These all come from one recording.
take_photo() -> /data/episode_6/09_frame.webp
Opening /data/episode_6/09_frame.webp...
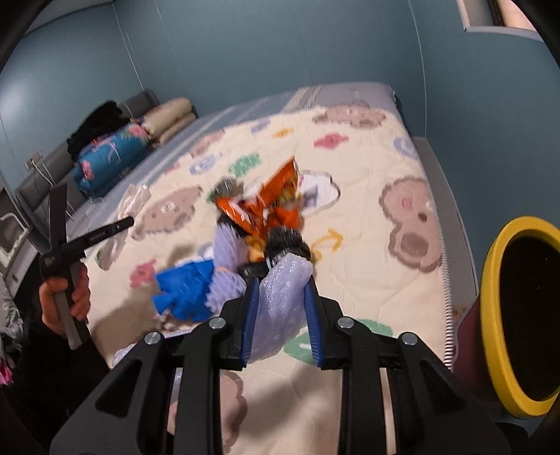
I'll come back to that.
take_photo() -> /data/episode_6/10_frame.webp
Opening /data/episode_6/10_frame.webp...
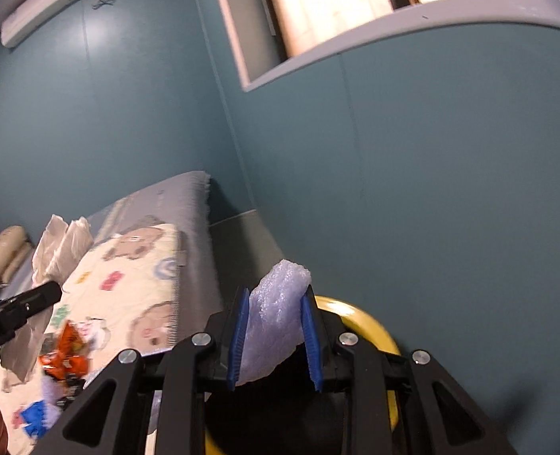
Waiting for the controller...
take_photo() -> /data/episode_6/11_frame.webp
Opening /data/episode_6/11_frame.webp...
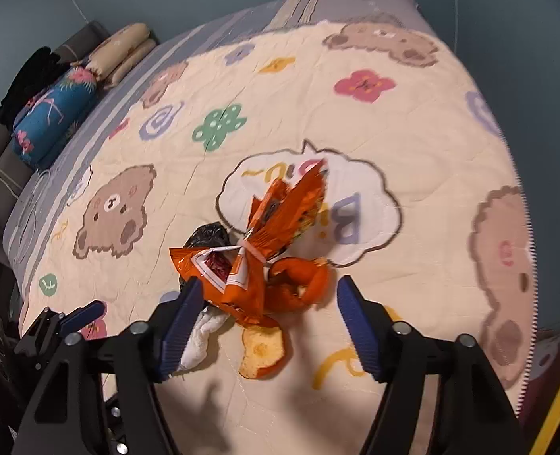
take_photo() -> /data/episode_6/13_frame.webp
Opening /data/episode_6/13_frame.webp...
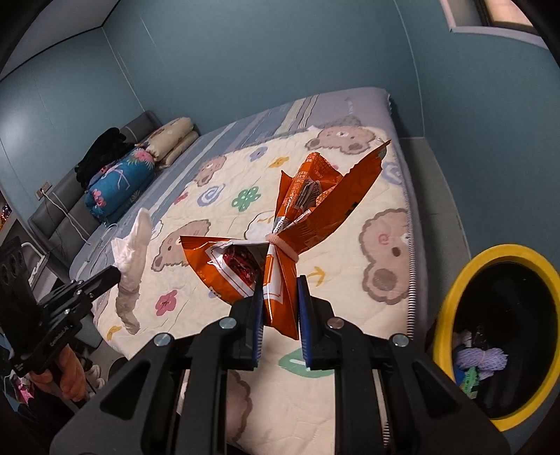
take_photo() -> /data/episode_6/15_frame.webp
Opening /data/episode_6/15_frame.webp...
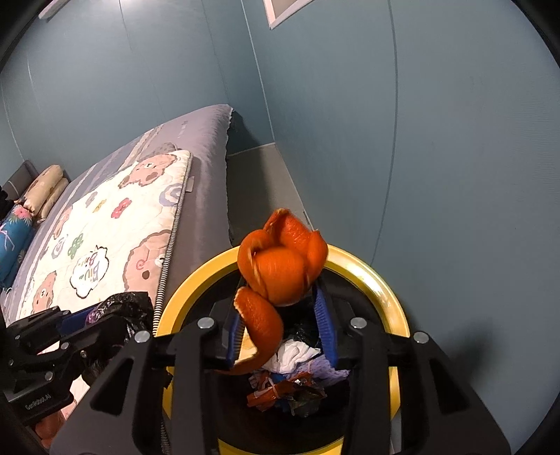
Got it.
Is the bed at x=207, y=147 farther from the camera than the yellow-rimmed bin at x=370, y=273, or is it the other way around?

the bed

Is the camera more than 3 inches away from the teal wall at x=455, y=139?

yes

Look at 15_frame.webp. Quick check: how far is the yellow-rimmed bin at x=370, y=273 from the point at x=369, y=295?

0.9 inches

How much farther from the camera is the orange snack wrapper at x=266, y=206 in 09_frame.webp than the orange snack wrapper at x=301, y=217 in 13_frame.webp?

8.1 inches

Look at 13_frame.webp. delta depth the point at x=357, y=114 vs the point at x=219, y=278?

28.1 inches

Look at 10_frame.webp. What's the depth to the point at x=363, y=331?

11.0 inches

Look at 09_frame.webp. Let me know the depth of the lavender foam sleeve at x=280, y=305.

4.6 inches

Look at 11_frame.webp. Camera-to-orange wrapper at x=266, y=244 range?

6.9 inches

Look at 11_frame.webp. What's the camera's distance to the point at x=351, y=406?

5.6 inches

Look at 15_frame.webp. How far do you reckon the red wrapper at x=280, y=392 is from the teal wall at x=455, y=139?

14.9 inches

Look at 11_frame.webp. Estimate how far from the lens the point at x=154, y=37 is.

50.2 inches

